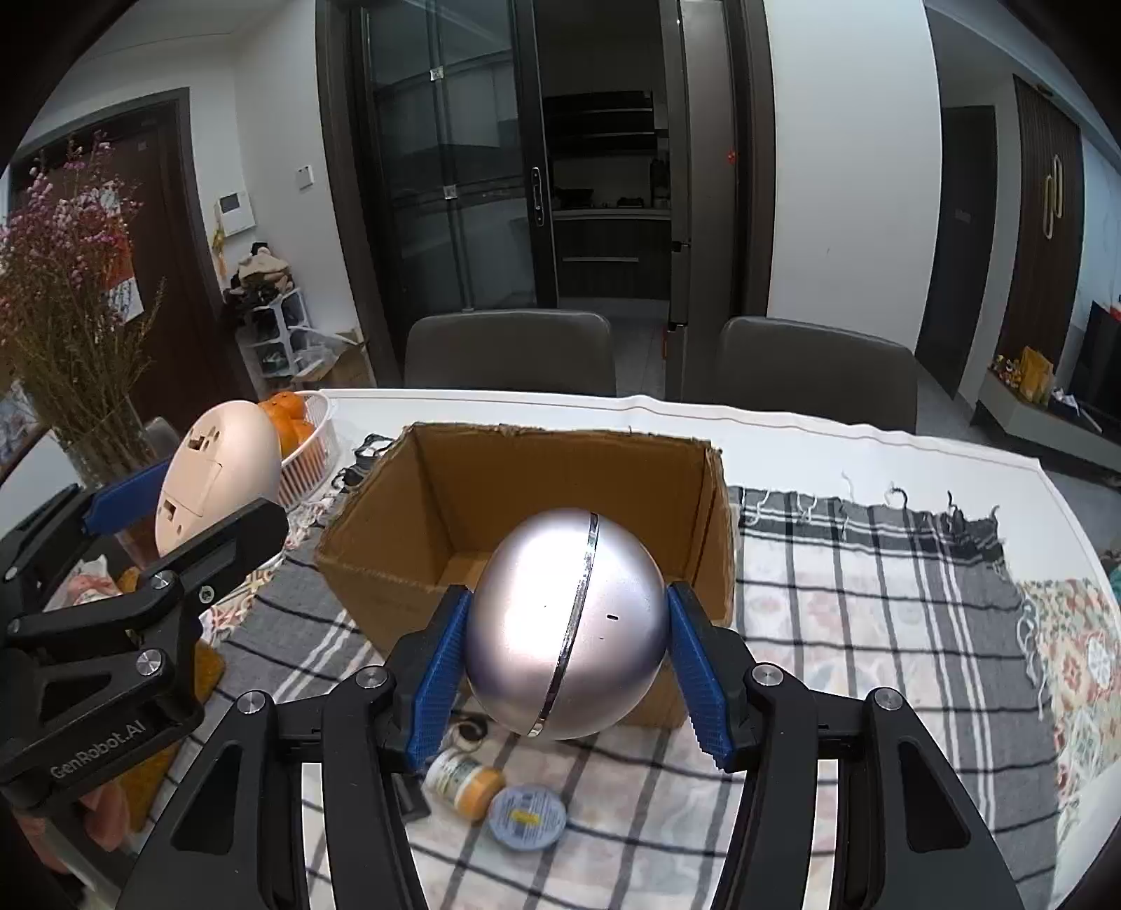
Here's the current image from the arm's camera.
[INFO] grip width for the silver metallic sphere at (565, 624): 5.1cm.
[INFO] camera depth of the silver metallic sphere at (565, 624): 9.4cm.
